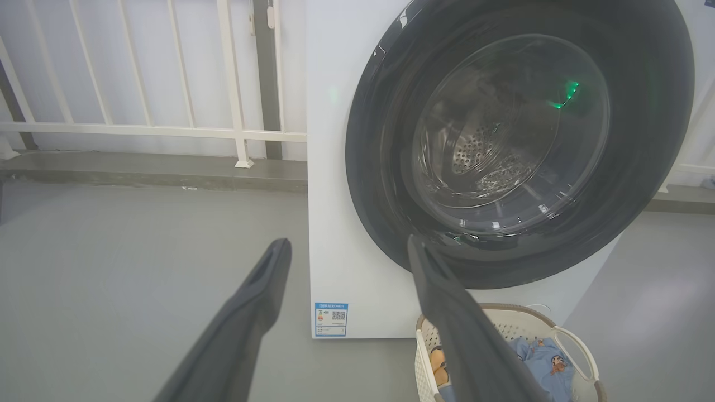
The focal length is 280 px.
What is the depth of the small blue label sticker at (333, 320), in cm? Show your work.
True size ≈ 6.5 cm
Edge pixels: (315, 320), (346, 320)
Size in the image = 346 - 315 = 31 px
Distance = focal length × true size / size in the image = 280 × 6.5 / 31 = 58.7 cm
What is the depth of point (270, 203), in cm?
118.0
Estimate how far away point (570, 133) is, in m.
0.428
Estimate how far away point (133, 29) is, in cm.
98.0
